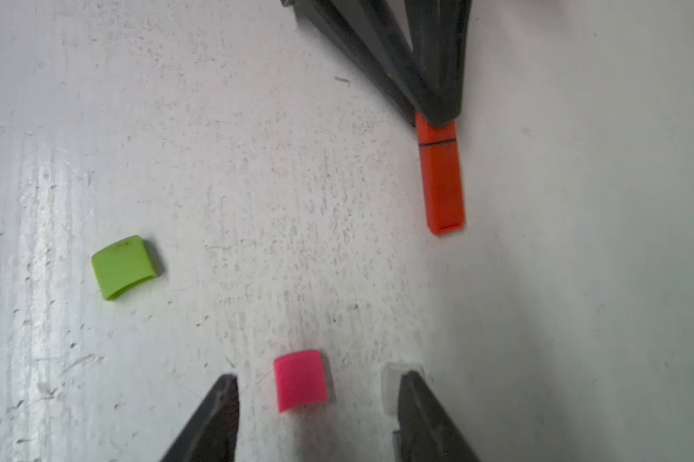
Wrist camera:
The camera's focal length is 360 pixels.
In the camera image, the loose pink cap at pixel 301,379 is absent from which side of the green cap at pixel 125,266: right or left?
left
If you stood facing the lens, would the green cap at pixel 125,266 be on your right compared to the loose pink cap at pixel 301,379?
yes
Cropping away the lower part of the picture bit by bit, which of the green cap at pixel 125,266 or the loose pink cap at pixel 301,379 is the last to remain?
the green cap
In image coordinates where y increases downward, which object has the smaller y value: the orange usb drive or the loose pink cap at pixel 301,379?
the orange usb drive
